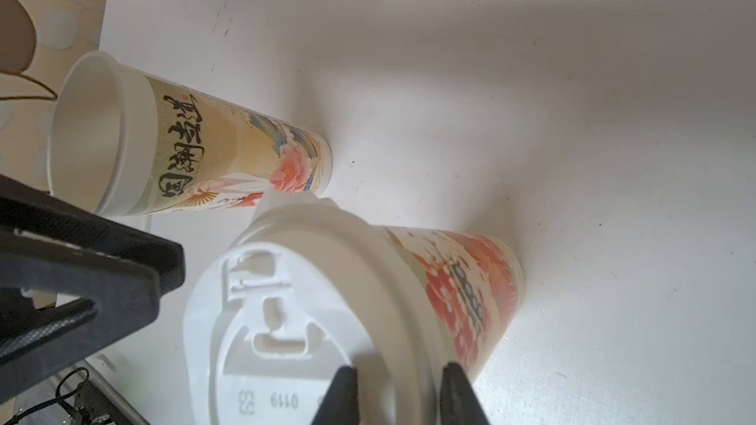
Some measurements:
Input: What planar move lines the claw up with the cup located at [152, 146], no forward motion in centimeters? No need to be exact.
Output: Left 13 centimeters, up 1 centimeter.
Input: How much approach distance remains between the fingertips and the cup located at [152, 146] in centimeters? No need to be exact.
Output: Approximately 12 centimeters.
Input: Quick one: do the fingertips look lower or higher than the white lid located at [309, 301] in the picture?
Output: The fingertips are lower in the picture.
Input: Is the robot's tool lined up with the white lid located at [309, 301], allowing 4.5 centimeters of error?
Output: Yes.
